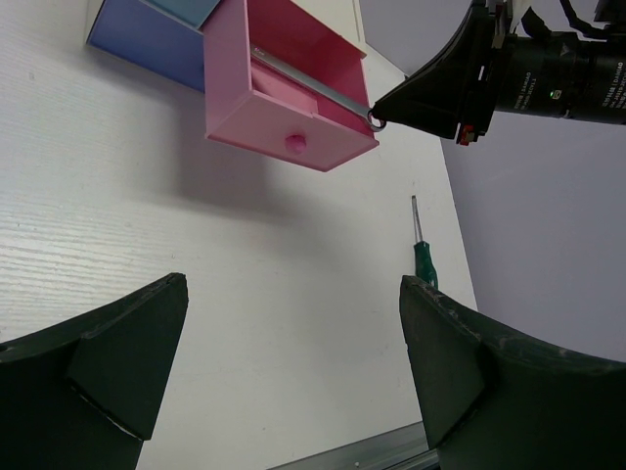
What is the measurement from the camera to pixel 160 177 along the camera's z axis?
0.378 m

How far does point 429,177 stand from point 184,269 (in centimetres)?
59.2

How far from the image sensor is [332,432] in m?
0.433

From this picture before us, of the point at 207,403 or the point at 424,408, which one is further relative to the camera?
the point at 207,403

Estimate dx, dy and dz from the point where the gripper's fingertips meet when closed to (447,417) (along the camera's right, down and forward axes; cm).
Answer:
(4.2, 2.9, -5.2)

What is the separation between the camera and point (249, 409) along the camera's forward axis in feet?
1.219

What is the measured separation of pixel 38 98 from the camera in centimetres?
32.1

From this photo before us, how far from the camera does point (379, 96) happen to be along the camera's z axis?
2.455ft

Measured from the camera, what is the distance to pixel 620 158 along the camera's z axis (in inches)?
27.19

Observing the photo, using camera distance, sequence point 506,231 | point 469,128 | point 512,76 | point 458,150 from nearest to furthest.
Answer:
point 512,76 < point 469,128 < point 506,231 < point 458,150

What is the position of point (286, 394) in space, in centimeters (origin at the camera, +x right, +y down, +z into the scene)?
(-2.1, 16.4, 40.6)

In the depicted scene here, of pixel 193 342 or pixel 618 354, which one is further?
pixel 618 354

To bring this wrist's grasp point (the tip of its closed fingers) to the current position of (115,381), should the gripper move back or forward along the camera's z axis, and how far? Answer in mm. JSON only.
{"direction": "back", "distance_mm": 54}

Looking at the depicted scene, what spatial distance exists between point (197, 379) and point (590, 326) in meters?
0.700

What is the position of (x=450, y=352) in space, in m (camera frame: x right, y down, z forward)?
(0.036, 0.029, 0.096)

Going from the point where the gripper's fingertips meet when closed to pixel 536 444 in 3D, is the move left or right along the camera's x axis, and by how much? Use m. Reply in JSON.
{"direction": "right", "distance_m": 0.044}

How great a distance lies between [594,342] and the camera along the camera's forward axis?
0.678 meters

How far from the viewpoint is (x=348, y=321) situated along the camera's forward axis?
1.654 feet

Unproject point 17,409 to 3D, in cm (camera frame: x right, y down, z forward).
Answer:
(-4.8, 2.9, 6.4)

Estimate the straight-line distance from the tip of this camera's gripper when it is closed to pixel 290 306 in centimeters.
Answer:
30.2

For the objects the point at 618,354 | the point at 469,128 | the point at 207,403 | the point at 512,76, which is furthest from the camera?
the point at 618,354

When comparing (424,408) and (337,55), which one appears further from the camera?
(337,55)

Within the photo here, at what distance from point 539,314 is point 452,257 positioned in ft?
0.657

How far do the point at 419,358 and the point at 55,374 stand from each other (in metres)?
0.099

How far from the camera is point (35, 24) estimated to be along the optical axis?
33.6 cm

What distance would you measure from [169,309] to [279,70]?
30.7 centimetres

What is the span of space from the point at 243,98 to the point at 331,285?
0.280 m
